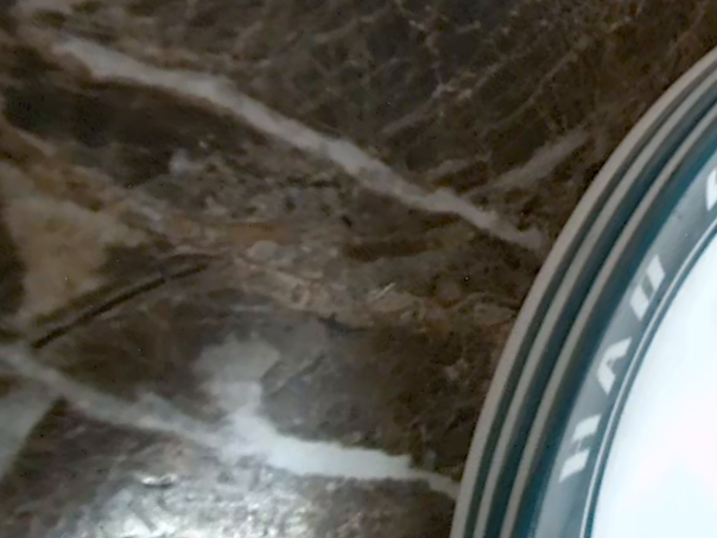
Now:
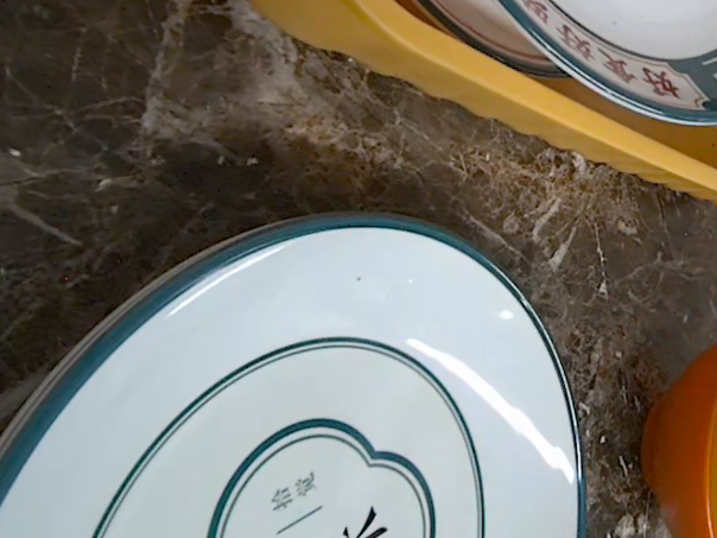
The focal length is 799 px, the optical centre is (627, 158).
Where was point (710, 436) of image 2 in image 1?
out of view
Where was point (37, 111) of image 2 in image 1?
out of view
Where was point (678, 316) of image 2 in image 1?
out of view
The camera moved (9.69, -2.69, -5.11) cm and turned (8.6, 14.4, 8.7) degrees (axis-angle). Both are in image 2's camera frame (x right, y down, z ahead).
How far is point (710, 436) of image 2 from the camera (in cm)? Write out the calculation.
Same point in image 1: out of view, so can't triangulate
Depth by eye: about 33.2 cm
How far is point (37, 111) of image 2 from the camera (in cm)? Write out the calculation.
Same point in image 1: out of view, so can't triangulate
Depth by eye: about 19.6 cm
